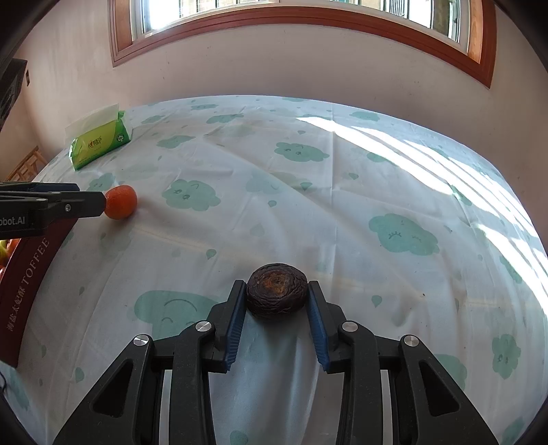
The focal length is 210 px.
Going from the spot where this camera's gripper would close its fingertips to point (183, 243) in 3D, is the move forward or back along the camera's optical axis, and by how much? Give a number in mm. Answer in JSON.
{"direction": "forward", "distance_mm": 24}

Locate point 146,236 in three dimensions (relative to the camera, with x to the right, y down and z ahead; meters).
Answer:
(-0.110, 0.004, 0.156)

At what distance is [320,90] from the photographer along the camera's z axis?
0.550m

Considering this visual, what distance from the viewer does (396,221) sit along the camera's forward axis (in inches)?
6.53

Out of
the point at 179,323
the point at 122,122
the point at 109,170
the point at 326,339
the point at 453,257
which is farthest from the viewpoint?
the point at 122,122

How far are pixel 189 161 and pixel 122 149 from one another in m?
0.182

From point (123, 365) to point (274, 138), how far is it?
0.282 metres

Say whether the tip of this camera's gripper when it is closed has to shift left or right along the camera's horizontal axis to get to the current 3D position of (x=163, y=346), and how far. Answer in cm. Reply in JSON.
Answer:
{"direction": "left", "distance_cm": 4.7}

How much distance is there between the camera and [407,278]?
0.130 m

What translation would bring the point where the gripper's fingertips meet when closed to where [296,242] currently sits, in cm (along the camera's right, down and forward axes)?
(1.4, -2.9, 2.3)

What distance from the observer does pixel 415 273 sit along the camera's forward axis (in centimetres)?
13.2

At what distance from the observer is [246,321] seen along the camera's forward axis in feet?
0.380

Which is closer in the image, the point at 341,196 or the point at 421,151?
the point at 341,196

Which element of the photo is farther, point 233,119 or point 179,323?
point 233,119

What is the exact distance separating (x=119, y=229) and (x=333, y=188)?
210 millimetres

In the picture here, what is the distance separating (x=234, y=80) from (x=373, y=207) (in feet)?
2.251

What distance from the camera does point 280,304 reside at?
0.103 m

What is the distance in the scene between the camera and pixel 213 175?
20.9 centimetres

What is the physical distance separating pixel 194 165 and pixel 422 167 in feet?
0.992

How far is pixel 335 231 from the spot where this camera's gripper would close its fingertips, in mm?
65

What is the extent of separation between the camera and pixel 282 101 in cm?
38.7

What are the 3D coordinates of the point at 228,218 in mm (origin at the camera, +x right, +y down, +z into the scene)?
(-38, -11, 168)

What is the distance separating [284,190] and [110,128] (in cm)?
34.1

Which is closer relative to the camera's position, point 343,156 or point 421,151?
point 343,156

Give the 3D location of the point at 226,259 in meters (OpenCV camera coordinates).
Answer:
(-0.034, 0.019, 0.144)

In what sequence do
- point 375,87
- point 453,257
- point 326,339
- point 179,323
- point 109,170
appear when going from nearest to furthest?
point 326,339
point 179,323
point 453,257
point 109,170
point 375,87

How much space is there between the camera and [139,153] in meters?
0.258
